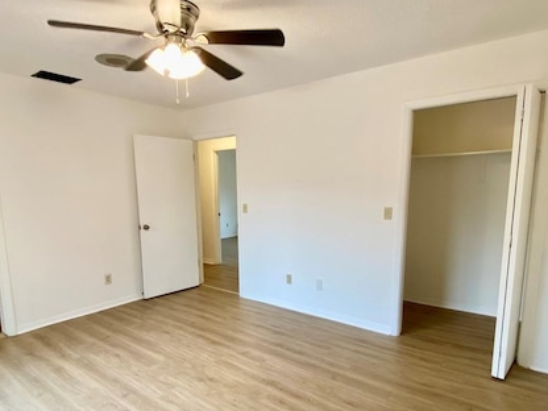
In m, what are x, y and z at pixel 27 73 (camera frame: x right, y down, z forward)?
(-2.20, -1.15, 3.15)

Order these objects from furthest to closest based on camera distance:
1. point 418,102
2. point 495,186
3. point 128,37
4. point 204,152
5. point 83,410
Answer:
1. point 204,152
2. point 495,186
3. point 418,102
4. point 128,37
5. point 83,410

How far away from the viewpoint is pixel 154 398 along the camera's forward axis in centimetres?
219

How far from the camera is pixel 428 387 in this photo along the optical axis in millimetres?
2334

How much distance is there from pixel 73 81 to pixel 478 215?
428 centimetres

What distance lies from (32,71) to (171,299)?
2.73 m

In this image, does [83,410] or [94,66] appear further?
[94,66]

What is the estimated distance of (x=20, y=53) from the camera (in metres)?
2.68

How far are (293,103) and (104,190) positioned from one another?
2.29 meters

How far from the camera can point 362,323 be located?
3351mm

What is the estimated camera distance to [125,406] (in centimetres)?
210

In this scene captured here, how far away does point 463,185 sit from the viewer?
383 centimetres

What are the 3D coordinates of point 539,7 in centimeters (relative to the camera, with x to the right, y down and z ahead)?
(151, -111, 220)

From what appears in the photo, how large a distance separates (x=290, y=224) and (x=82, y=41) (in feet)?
7.95

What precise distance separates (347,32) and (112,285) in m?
3.51

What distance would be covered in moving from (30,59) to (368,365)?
3.58 metres

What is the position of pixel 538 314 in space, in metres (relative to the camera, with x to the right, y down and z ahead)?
(1.93, 0.81, 2.57)

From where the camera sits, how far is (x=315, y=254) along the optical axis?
3665mm

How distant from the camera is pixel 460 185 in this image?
3841 millimetres

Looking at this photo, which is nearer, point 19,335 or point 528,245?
point 528,245

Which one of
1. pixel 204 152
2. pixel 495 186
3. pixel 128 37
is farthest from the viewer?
pixel 204 152

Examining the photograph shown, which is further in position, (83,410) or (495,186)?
(495,186)

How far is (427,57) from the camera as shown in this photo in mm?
2962
